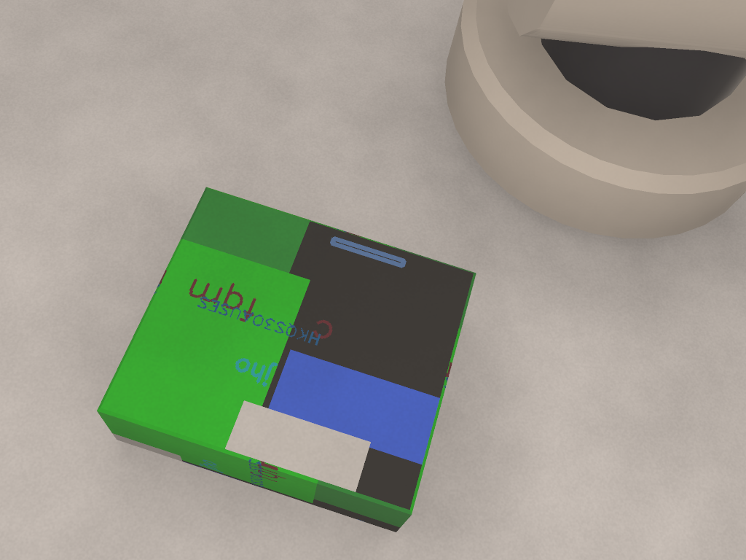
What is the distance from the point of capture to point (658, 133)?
23.6 centimetres

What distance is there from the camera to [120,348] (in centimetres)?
22.3

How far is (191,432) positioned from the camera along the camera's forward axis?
0.611ft

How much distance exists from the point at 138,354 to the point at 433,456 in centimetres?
8.6

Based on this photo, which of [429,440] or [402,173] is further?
[402,173]

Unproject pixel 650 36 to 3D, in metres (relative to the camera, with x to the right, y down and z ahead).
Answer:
(0.071, -0.062, 0.198)

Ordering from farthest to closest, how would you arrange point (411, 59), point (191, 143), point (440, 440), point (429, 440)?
point (411, 59) > point (191, 143) > point (440, 440) > point (429, 440)

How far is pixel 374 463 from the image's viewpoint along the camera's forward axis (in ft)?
0.616

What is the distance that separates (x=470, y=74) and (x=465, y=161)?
0.032 meters

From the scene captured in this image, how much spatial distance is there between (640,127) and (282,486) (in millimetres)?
150

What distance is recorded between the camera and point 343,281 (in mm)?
209

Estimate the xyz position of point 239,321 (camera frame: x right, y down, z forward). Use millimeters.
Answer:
(-35, 11, 200)

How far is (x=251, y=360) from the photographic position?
0.643 ft

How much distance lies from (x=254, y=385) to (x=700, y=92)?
0.509 feet

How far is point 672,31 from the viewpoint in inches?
7.72

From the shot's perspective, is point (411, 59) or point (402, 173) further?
point (411, 59)

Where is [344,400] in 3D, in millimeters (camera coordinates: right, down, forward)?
(-7, 30, 194)

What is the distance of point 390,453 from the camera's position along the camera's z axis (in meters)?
0.189

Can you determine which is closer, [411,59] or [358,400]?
[358,400]

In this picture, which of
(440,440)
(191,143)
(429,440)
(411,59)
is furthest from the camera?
(411,59)

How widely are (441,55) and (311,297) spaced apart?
0.126 m

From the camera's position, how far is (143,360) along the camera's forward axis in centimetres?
19.3
